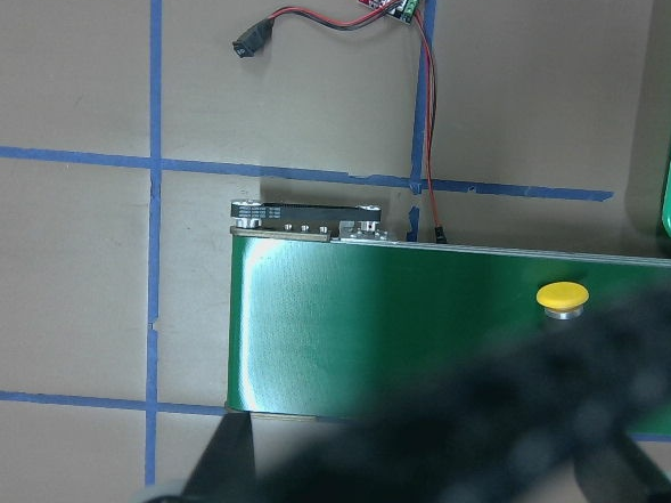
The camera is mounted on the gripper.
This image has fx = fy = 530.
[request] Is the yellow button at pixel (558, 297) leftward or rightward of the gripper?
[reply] Right.
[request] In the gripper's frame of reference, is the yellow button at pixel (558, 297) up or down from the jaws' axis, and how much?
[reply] Down 2.4cm.
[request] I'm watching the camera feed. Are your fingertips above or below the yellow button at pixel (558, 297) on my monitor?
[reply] Below.
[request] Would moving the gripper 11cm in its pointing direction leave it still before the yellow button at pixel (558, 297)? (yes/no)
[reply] Yes.
